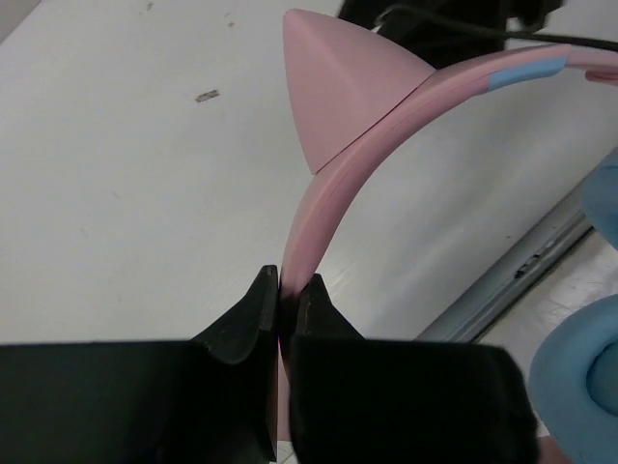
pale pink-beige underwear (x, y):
Not in frame.
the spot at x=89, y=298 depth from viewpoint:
476mm.
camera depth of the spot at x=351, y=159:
113mm.
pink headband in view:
True.
